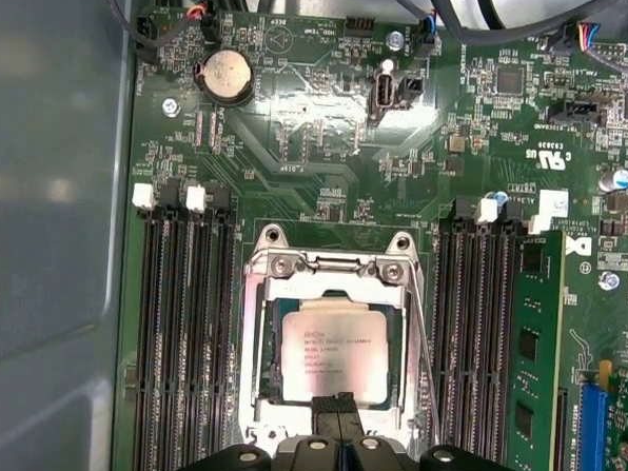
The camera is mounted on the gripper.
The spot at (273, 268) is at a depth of 172 mm.
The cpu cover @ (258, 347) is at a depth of 173 mm.
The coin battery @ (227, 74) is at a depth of 174 mm.
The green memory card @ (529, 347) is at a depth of 162 mm.
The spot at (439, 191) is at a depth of 182 mm.
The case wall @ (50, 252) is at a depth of 129 mm.
